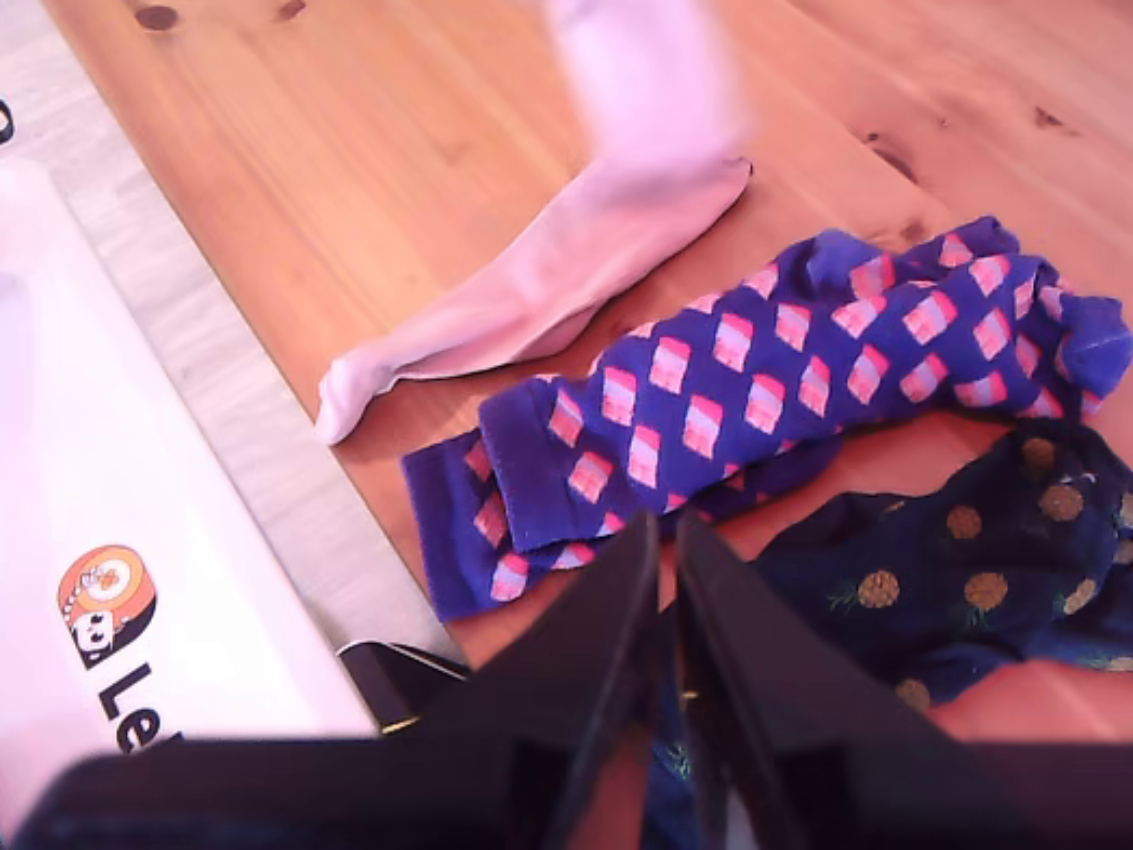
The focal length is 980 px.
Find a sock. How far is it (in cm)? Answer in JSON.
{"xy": [718, 405], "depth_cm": 39.0}
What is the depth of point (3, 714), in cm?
36.6
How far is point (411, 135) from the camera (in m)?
0.554
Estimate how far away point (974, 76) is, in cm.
56.3
